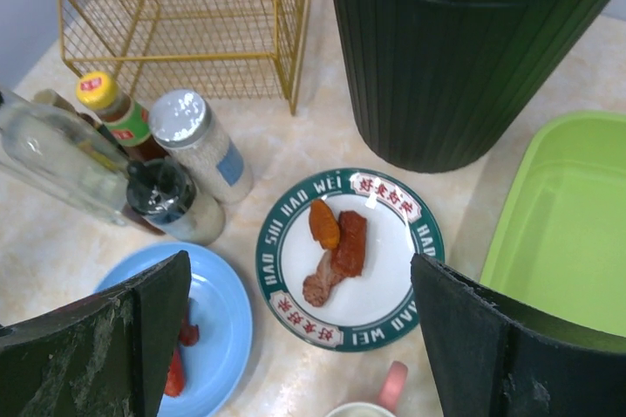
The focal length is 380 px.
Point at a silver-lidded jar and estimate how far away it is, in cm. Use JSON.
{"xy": [187, 131], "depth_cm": 33.5}
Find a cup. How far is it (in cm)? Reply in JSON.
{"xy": [392, 394], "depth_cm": 29.0}
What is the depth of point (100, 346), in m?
0.083
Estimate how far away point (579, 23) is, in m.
0.239
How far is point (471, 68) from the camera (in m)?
0.263
